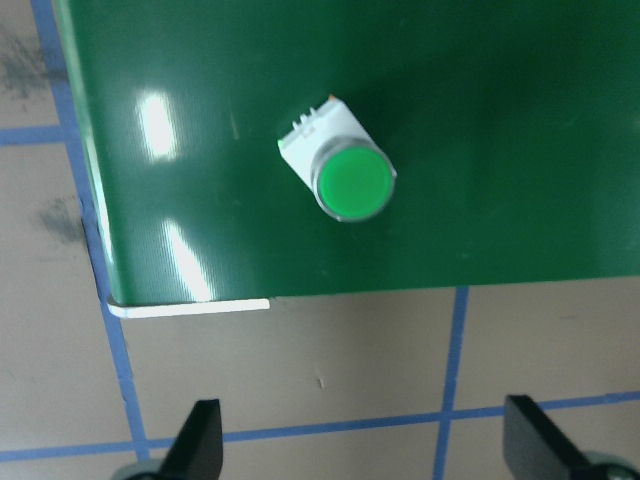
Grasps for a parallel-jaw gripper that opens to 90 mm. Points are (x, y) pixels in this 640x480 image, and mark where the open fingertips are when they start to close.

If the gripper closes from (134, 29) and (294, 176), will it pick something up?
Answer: No

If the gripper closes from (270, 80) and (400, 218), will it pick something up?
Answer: Yes

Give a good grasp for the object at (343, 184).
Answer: [[289, 199], [384, 113]]

